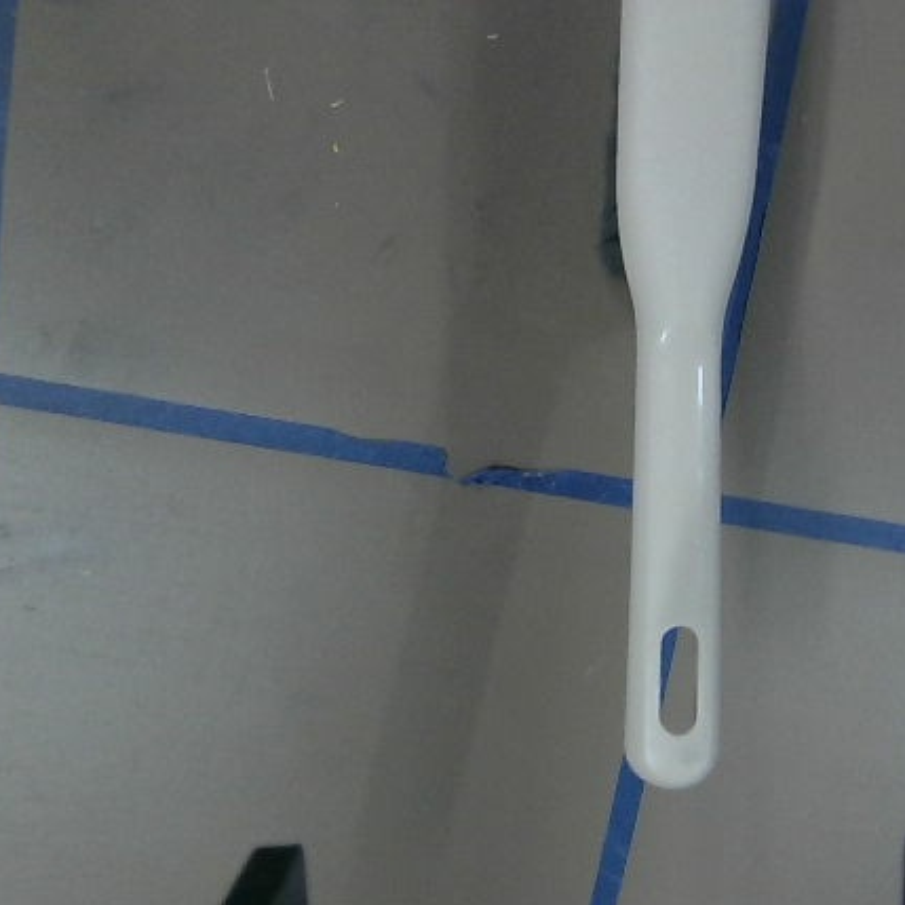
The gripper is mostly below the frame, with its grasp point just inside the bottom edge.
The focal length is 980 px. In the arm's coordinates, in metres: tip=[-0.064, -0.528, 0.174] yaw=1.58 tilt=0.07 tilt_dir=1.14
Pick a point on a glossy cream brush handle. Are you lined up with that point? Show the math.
Glossy cream brush handle: at (692, 53)
Going straight down, the gripper lands at: (532, 609)
Gap right in the picture ≈ 0.040 m
Gap up in the picture ≈ 0.161 m
Picture right, in the arm's axes = (cos(yaw), sin(yaw)) = (cos(1.58), sin(1.58)) = (-0.009, 1.000)
Picture up, in the arm's axes = (-sin(yaw), cos(yaw)) = (-1.000, -0.009)
Move = gap right · picture right + gap up · picture up = 0.040 · (-0.009, 1.000) + 0.161 · (-1.000, -0.009) = (-0.161, 0.039) m
Goal = tip + move = (-0.064, -0.528) + (-0.161, 0.039) = (-0.225, -0.489) m
Distance to move = √((-0.161)² + 0.039²) = 0.166 m
Lined up (within 0.02 m)? 0.166 ≥ 0.02, so no
